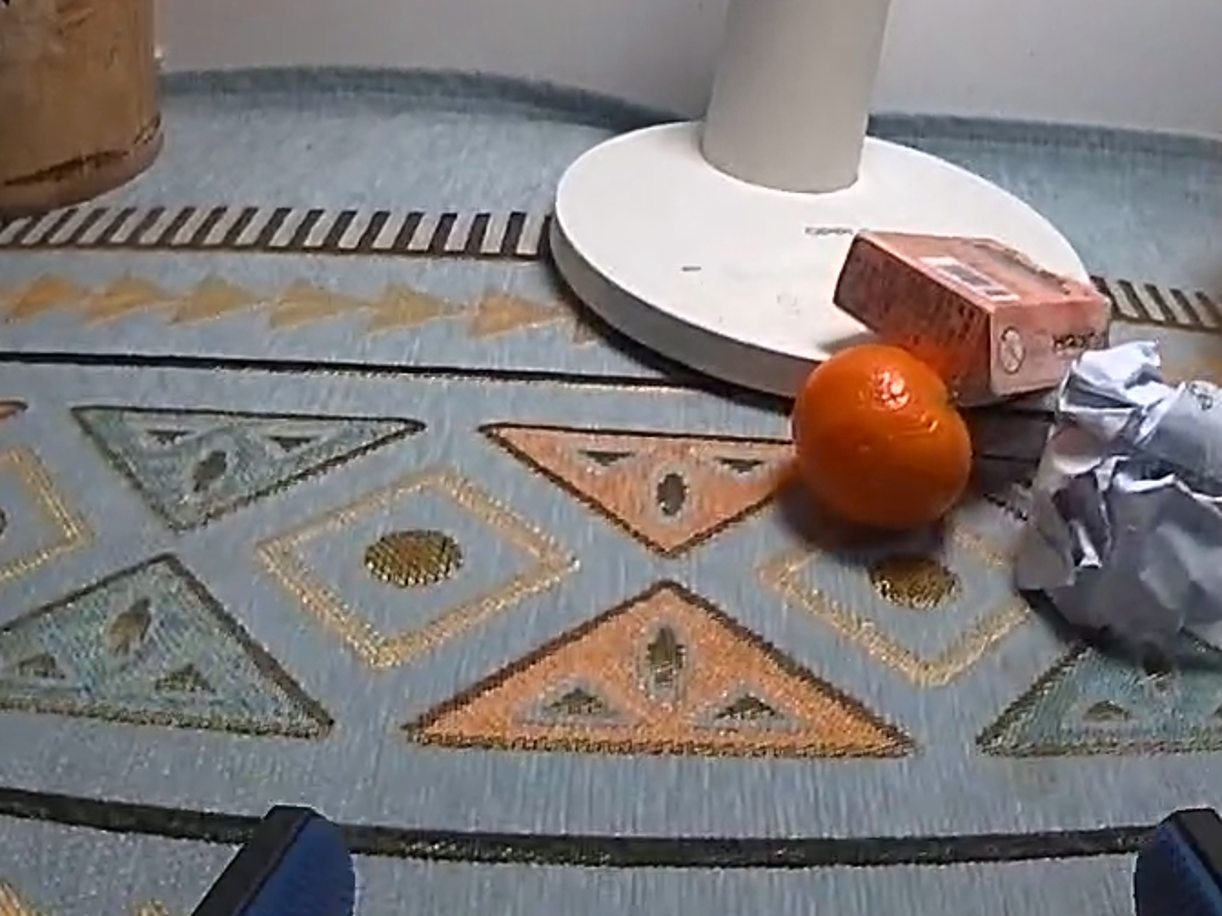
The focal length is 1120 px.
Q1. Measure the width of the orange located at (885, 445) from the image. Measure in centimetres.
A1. About 3.4 centimetres

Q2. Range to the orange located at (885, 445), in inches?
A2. About 8.6 inches

